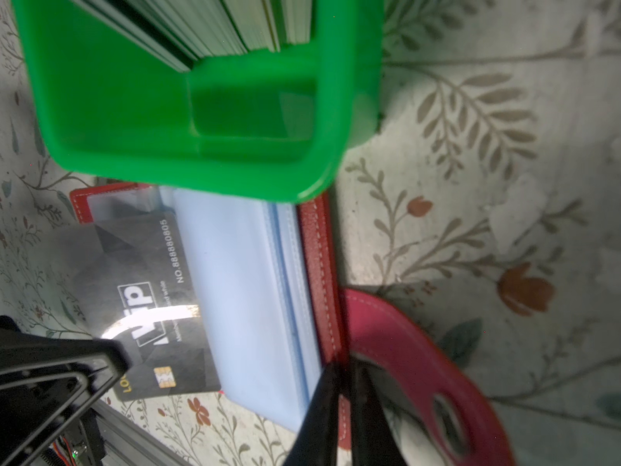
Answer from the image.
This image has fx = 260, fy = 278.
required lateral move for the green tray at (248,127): left
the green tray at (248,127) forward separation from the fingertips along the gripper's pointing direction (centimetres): 3.5
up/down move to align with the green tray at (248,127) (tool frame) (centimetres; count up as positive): +7.6
